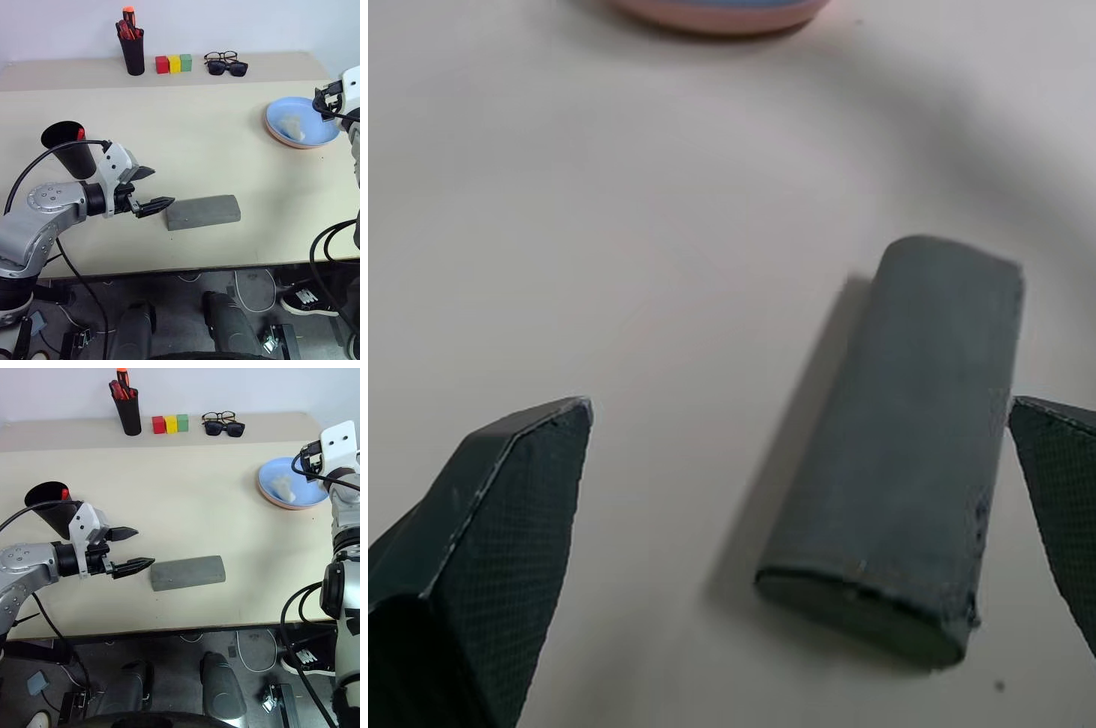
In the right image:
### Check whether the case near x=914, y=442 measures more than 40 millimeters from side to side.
yes

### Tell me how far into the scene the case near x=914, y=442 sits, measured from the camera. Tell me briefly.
Estimated at 172 millimeters.

